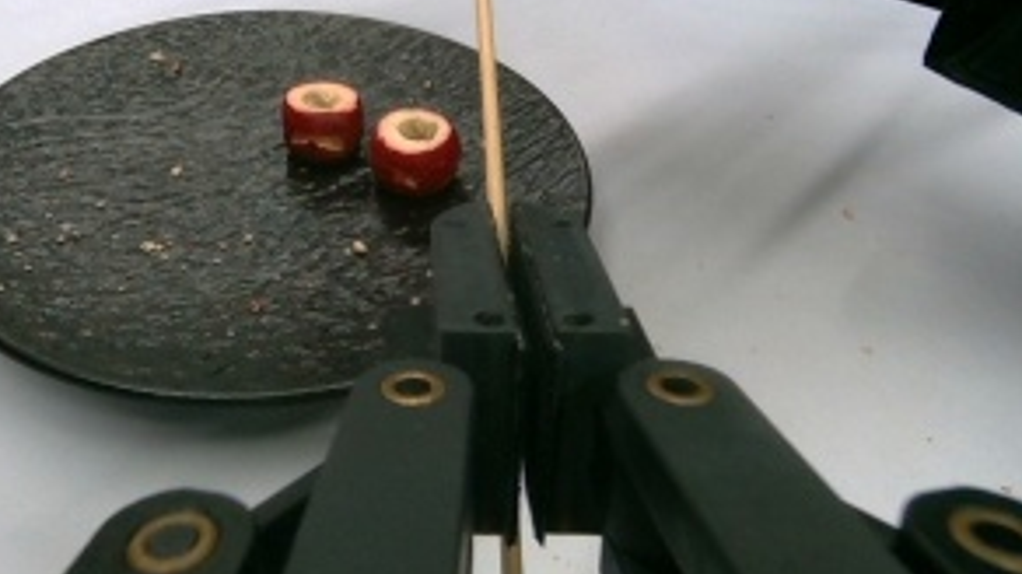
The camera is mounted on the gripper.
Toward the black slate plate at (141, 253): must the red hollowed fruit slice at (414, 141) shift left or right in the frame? left
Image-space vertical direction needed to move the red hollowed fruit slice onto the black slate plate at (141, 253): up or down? down
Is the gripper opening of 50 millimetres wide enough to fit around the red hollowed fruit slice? yes
